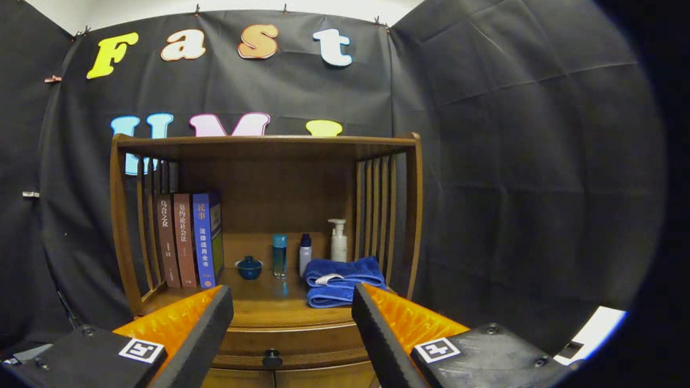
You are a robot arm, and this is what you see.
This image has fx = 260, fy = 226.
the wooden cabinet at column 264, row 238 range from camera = 76 cm.
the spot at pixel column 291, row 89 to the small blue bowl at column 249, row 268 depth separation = 49 cm.
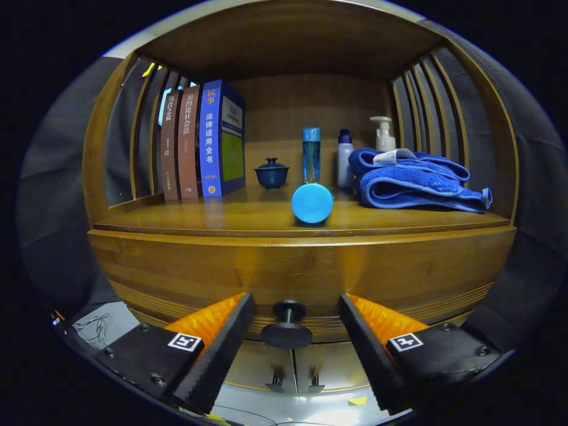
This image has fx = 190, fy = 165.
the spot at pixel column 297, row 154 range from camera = 48 cm.
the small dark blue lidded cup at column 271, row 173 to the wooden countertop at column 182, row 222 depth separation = 21 cm.
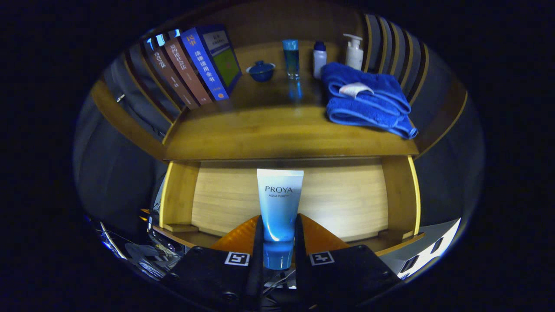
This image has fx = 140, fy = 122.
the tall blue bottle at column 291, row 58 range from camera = 26 cm.
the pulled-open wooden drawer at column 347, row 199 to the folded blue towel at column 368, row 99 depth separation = 9 cm.
